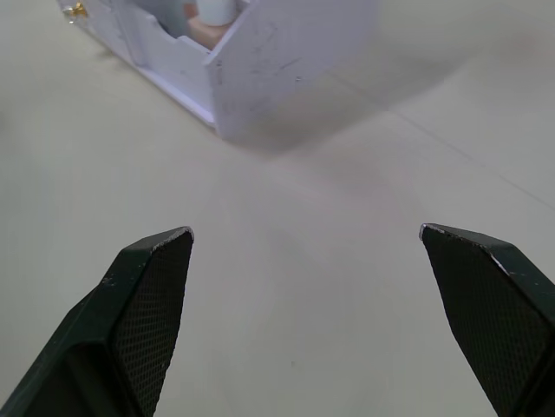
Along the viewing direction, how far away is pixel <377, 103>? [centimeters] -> Maybe 28.0 cm.
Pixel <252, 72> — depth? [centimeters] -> 24.3 cm, roughly.
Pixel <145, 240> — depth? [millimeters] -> Its depth is about 82 mm.
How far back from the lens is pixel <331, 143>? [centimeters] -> 25.6 cm from the camera.
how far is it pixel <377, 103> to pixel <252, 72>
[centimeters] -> About 10.8 cm apart.
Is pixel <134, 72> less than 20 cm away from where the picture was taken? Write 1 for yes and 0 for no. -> 0
